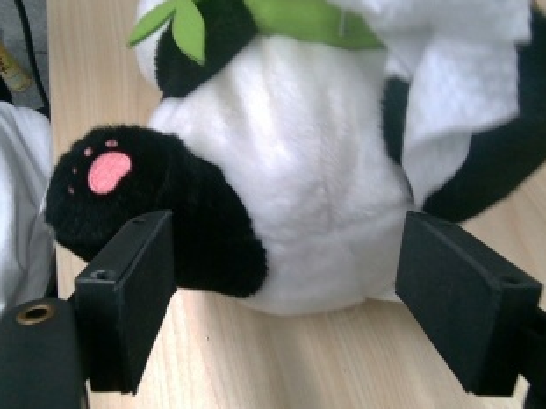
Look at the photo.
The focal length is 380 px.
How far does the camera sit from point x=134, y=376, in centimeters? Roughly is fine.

7 centimeters

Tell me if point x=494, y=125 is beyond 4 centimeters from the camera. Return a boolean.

true

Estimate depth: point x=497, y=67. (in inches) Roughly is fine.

3 inches

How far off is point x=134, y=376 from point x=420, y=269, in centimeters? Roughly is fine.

6 centimeters

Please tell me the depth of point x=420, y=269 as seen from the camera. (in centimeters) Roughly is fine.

8 centimeters

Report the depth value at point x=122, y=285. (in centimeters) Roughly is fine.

6 centimeters

